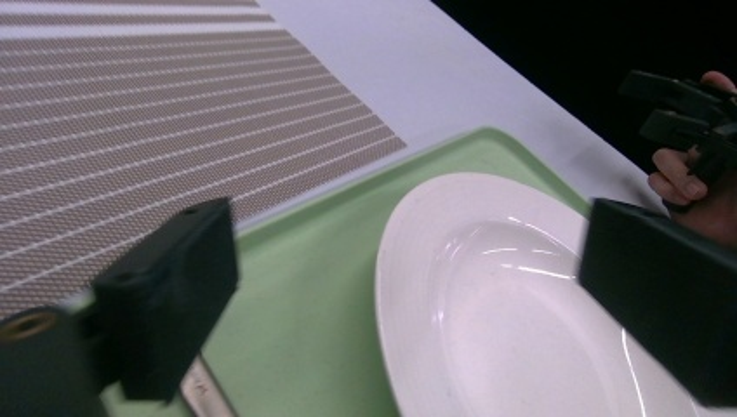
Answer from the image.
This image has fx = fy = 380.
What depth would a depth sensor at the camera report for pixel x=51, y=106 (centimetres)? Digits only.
17.9
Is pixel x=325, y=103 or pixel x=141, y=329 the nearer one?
pixel x=141, y=329
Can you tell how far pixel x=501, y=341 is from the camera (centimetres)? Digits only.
19.1
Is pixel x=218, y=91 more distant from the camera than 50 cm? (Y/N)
N
